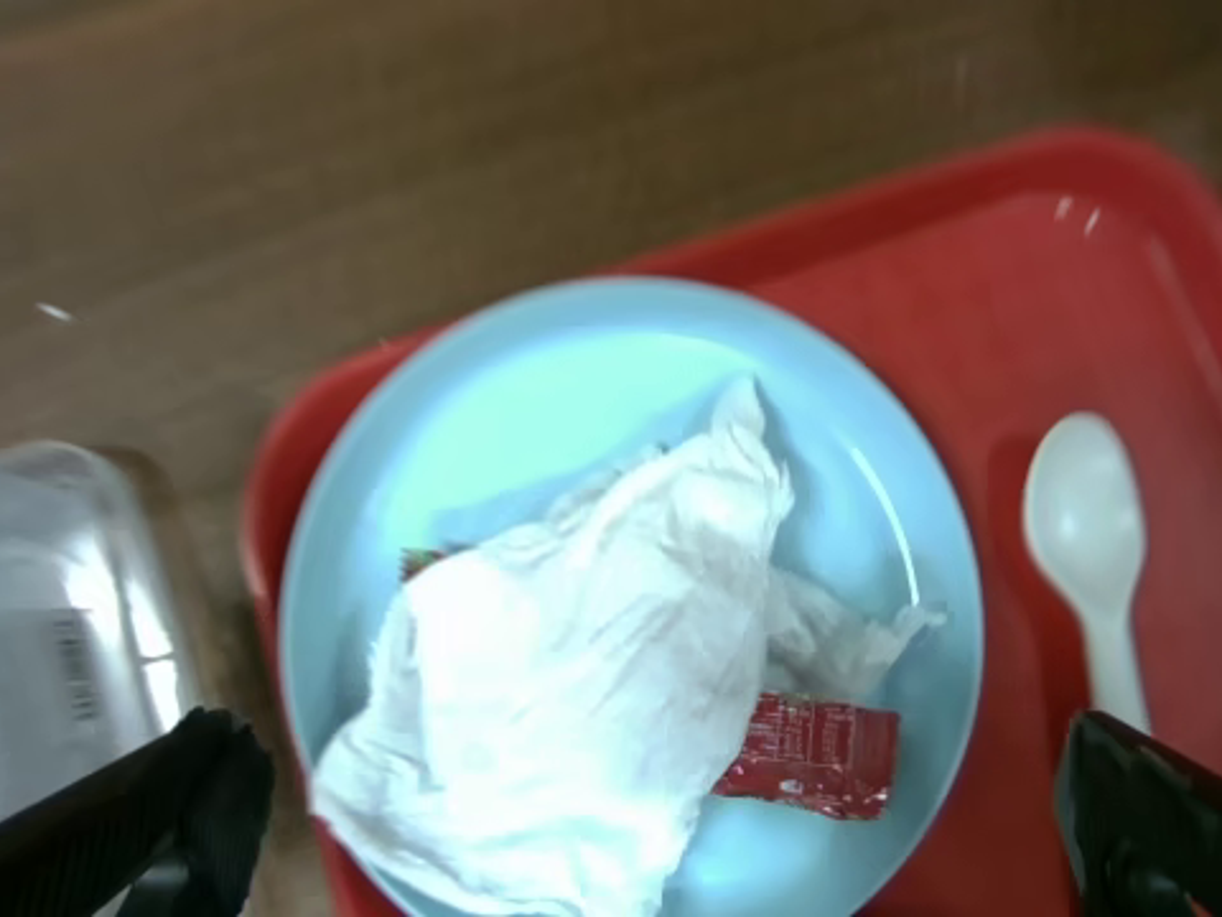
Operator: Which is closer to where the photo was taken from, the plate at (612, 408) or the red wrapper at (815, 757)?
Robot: the red wrapper
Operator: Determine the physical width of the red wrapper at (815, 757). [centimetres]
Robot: approximately 2.5 cm
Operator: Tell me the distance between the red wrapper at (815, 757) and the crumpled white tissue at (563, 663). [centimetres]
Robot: approximately 6.6 cm
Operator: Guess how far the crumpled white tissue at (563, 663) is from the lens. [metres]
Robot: approximately 0.210 m
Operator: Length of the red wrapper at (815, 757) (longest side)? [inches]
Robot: approximately 1.4 in
